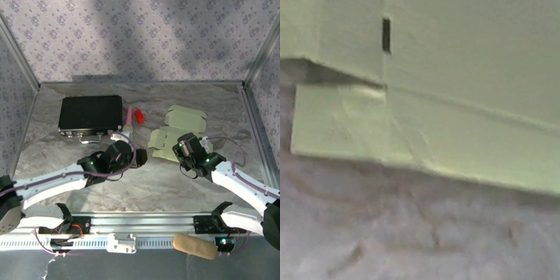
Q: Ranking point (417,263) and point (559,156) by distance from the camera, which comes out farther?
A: point (559,156)
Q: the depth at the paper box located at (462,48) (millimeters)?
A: 307
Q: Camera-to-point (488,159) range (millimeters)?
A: 299
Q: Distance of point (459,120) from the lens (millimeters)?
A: 293
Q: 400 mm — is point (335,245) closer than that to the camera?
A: yes
